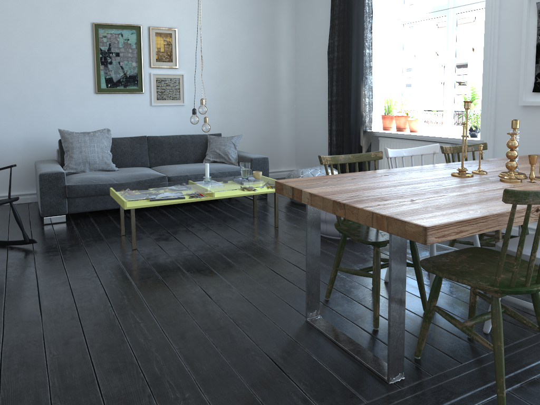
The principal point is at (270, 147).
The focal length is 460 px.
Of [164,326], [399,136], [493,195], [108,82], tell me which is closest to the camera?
[493,195]

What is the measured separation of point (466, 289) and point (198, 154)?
11.8ft

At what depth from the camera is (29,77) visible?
5.11m

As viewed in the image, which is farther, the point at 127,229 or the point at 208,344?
the point at 127,229

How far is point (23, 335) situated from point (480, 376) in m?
2.08

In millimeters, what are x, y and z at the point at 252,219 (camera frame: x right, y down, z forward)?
(-163, 688, 4409)

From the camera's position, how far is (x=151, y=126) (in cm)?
579

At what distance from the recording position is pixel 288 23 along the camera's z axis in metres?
6.60

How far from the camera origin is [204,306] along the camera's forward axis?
2557 mm

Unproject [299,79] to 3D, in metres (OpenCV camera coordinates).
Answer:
(0.42, -0.96, 6.64)

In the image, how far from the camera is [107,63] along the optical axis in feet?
18.0

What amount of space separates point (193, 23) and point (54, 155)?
2326mm

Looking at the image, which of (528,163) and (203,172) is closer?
(528,163)

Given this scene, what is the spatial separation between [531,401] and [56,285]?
101 inches

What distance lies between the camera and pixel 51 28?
5171mm

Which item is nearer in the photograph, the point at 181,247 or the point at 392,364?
the point at 392,364

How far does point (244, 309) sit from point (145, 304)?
564mm

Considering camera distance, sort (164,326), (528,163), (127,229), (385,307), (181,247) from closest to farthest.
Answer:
(164,326), (385,307), (528,163), (181,247), (127,229)

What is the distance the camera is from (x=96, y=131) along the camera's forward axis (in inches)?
201

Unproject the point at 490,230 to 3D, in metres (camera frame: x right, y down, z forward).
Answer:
(0.79, 0.30, 1.67)

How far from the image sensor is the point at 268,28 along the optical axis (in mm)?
6457

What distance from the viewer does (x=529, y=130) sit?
369 cm

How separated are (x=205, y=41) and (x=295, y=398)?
4.95 meters
